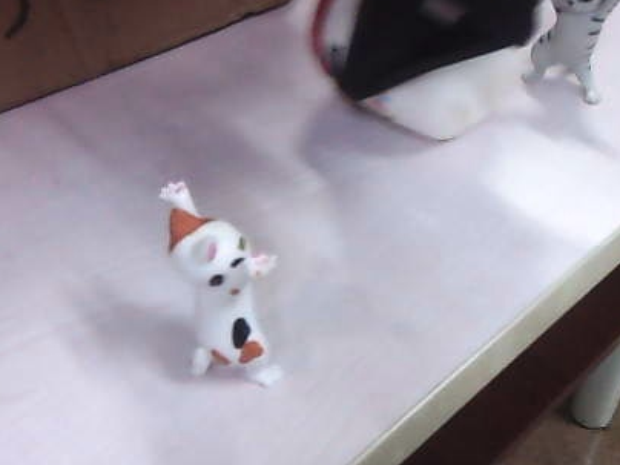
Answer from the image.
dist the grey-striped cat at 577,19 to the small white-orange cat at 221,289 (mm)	181
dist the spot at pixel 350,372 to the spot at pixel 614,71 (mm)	187
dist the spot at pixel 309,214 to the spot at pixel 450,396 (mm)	86
